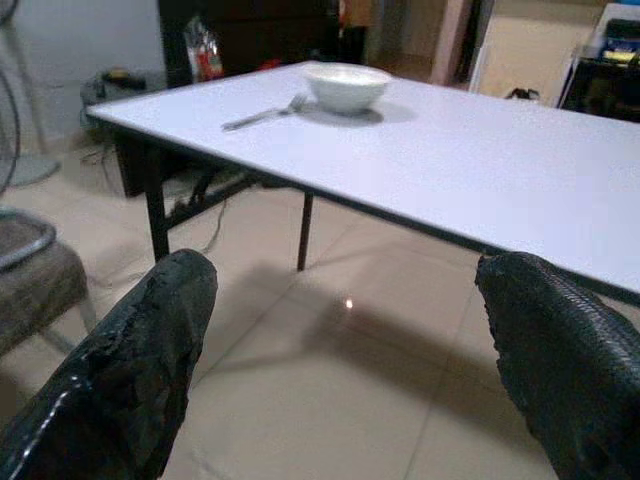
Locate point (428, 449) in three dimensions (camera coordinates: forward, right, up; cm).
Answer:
(86.5, 23.1, -45.1)

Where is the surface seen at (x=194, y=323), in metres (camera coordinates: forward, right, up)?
(0.084, -0.026, -0.018)

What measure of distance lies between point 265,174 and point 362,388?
0.679m

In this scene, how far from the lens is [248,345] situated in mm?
1073

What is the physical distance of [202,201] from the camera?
794 mm

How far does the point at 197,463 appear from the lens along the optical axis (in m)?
0.821

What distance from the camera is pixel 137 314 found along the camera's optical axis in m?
0.068

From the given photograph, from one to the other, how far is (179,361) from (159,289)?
14 mm

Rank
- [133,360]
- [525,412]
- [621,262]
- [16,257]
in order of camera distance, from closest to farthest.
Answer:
[133,360] < [525,412] < [621,262] < [16,257]

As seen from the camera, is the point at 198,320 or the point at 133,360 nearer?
the point at 133,360

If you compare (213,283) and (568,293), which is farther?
(213,283)

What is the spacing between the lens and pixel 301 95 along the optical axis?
2.411 feet

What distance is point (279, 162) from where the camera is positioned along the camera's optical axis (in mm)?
489

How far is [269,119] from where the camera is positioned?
61.6cm

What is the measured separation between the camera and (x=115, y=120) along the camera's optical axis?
59.7 centimetres

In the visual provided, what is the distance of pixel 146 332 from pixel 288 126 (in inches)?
21.99

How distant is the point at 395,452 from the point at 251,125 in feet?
2.350

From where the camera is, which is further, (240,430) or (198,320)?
(240,430)

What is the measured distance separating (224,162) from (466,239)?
300mm

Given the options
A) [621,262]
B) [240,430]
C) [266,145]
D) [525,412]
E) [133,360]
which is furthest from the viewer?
[240,430]

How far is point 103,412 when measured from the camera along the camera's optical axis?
58 mm

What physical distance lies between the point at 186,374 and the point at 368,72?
690 mm

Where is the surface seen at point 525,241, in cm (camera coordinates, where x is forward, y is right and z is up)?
(37.5, 19.0, -0.4)
